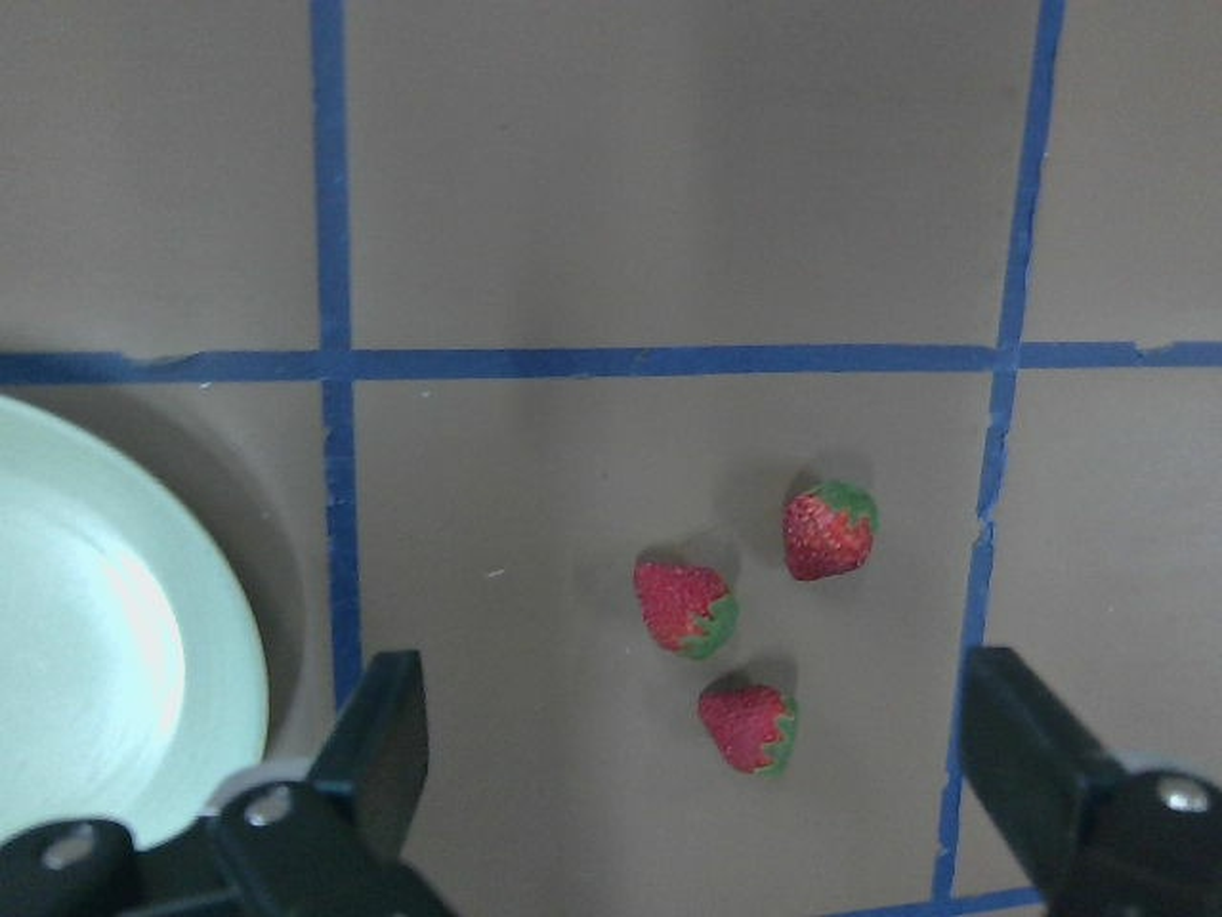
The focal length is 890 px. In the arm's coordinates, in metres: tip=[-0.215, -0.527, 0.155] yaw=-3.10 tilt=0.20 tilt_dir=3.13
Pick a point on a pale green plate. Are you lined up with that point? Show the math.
Pale green plate: at (134, 677)
Where the gripper would land: (578, 473)
Offset right in the image ≈ -0.147 m
Offset up in the image ≈ -0.056 m
Image right, in the arm's axes = (cos(yaw), sin(yaw)) = (cos(-3.10), sin(-3.10)) = (-0.999, -0.042)
Image up, in the arm's axes = (-sin(yaw), cos(yaw)) = (0.042, -0.999)
Move = offset right × image right + offset up × image up = -0.147 × (-0.999, -0.042) + (-0.056) × (0.042, -0.999) = (0.145, 0.062) m
New position = tip + move = (-0.215, -0.527) + (0.145, 0.062) = (-0.070, -0.465) m
Distance to move = √(0.145² + 0.062²) = 0.158 m
Lined up (within 0.02 m)? 0.158 ≥ 0.02, so no
